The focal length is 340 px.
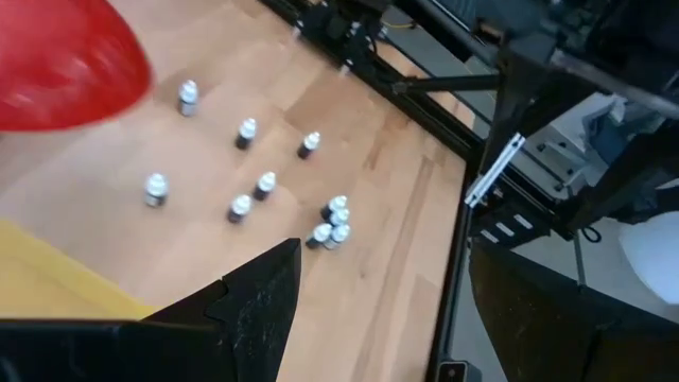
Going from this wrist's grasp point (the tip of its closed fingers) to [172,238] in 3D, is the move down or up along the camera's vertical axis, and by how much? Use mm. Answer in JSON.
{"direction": "down", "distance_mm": 25}

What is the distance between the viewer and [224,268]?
1.180ft

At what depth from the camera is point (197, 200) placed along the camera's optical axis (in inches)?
14.99

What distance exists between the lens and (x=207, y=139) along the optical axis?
0.422 m

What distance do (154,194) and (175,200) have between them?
3.5 centimetres

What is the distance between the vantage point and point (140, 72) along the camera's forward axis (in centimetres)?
22.6

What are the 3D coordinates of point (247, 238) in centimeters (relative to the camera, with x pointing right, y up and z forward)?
(-10.7, -4.9, 38.8)

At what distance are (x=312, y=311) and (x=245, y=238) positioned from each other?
112mm

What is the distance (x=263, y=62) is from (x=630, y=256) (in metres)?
3.334

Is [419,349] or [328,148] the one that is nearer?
[419,349]

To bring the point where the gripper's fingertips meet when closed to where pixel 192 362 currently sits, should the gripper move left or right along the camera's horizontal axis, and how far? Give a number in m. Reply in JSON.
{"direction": "left", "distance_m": 0.030}

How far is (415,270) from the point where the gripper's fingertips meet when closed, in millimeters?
400

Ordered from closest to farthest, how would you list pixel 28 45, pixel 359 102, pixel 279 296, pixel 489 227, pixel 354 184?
pixel 279 296, pixel 28 45, pixel 354 184, pixel 359 102, pixel 489 227

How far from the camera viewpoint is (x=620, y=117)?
251.9cm

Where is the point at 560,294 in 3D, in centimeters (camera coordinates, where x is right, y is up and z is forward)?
(4.4, -2.0, 6.8)

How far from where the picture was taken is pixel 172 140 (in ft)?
1.310

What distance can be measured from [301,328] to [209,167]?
214 mm

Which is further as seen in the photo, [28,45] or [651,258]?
[651,258]

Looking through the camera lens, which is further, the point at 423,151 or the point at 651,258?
the point at 651,258

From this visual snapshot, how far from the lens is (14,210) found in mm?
295

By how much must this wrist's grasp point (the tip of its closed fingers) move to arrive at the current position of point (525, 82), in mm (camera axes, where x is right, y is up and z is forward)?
(98, 86, 92)

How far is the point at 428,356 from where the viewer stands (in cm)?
43.4

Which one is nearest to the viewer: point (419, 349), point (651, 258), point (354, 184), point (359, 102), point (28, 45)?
point (28, 45)

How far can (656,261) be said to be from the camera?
8.404 ft

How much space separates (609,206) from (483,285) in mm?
197

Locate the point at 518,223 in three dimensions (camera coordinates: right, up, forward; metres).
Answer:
(0.374, -0.061, 0.728)

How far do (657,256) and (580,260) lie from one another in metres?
0.740
